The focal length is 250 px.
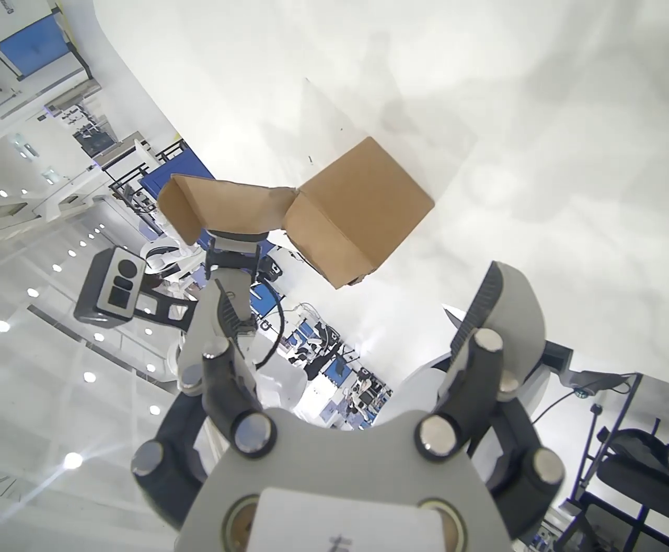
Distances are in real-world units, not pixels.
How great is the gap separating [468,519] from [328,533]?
2.7cm

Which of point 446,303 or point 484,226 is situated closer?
point 484,226

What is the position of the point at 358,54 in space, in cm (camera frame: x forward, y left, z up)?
(16.0, -0.9, 14.0)

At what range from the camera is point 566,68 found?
0.333 feet

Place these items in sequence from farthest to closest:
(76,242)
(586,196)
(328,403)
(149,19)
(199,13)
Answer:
(76,242) > (328,403) > (149,19) > (199,13) > (586,196)

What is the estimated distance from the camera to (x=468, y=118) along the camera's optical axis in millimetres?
145

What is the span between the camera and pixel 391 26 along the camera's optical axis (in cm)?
13.6

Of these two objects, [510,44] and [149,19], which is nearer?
[510,44]

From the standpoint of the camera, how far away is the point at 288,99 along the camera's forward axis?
9.33 inches

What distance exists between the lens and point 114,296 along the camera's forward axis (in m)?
0.20

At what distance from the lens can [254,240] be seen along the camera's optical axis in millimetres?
249

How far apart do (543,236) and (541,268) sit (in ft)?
0.10

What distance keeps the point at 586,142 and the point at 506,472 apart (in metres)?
0.14

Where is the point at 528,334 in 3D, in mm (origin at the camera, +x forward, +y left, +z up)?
(76, -56, -21)

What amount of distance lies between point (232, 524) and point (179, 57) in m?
0.48

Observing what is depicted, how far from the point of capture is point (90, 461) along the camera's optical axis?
3004 millimetres

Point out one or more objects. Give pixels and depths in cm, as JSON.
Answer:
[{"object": "carton", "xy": [360, 209], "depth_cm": 18.5}]

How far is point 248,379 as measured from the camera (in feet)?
0.27
